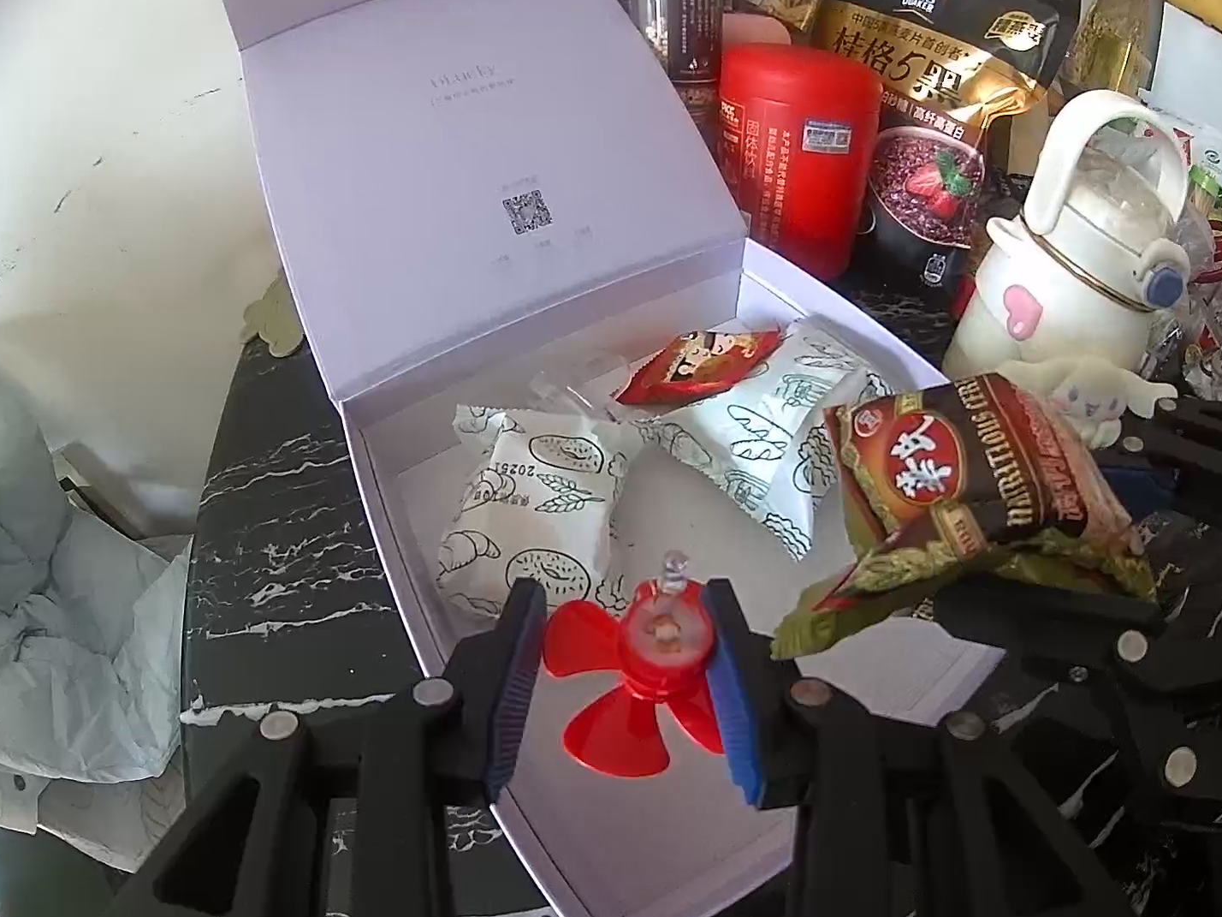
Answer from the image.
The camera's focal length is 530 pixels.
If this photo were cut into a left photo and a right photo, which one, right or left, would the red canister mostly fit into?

right

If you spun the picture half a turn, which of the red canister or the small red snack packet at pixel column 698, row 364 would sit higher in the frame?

the small red snack packet

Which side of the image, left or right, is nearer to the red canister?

right

